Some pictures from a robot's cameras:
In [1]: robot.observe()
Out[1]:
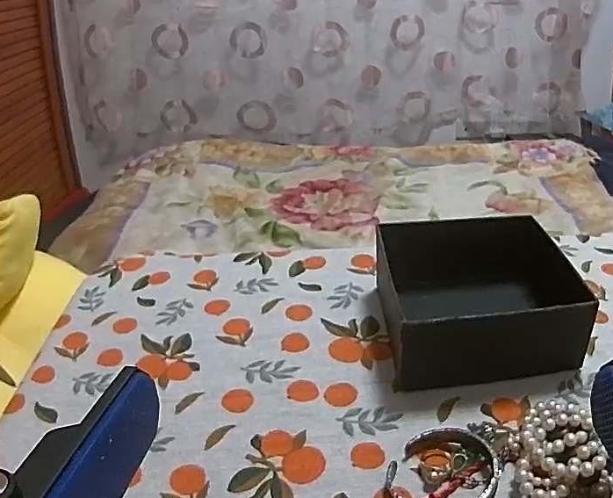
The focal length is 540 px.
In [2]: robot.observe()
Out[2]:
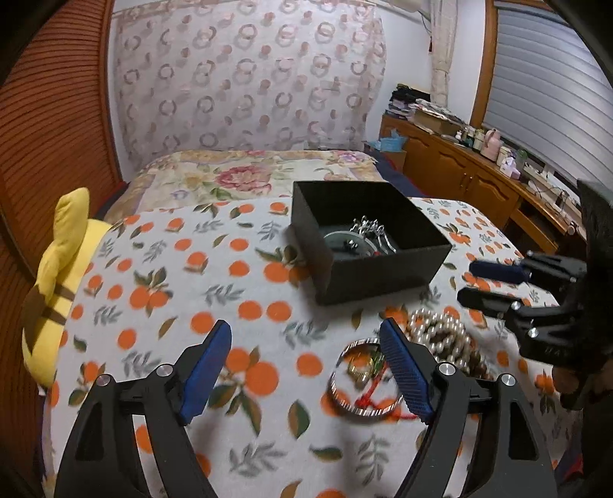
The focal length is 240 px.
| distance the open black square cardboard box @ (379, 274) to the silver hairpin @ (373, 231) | 10 cm |
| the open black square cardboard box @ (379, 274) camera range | 19 cm |
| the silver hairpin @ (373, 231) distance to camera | 27 cm |
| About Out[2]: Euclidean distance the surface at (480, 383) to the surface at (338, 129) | 223 cm |
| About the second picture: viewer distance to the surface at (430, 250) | 19 cm |
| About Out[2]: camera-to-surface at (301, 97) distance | 165 cm |
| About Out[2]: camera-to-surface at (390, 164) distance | 130 cm |
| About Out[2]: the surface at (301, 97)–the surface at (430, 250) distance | 200 cm |
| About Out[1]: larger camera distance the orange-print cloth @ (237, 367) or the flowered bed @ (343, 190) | The flowered bed |
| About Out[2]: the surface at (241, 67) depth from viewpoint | 133 cm |
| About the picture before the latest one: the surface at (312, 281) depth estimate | 45 cm |
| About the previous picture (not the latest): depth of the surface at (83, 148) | 228 cm |
